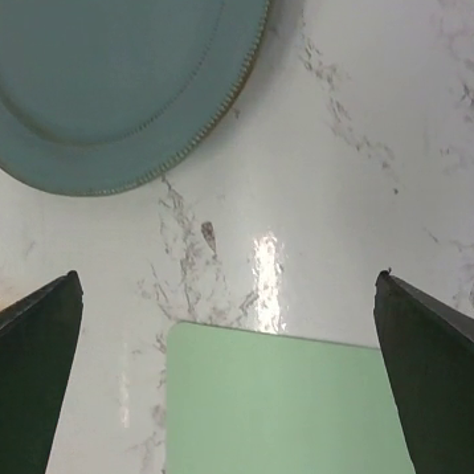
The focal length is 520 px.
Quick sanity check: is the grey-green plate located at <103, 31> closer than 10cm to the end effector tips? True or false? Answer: False
